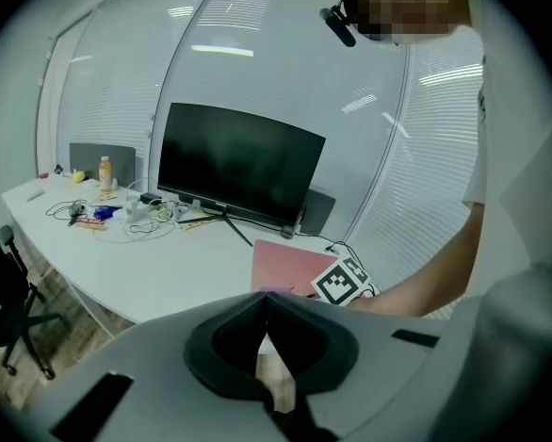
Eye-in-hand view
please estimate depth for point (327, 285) around 21.9 cm
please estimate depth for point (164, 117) around 50.1 cm
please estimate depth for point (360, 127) around 63.5 cm
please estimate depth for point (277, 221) around 57.9 cm
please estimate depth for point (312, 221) around 77.3 cm
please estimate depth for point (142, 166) around 56.7 cm
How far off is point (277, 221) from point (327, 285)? around 38.3 cm
